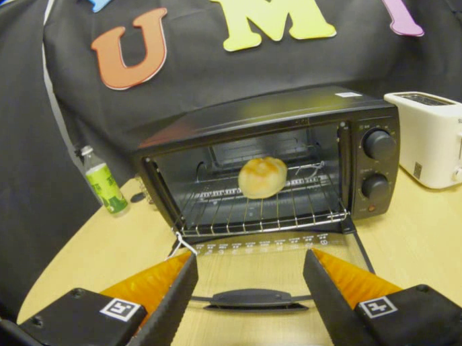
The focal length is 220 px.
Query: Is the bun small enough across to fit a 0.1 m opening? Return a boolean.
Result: true
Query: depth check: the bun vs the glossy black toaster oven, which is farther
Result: bun
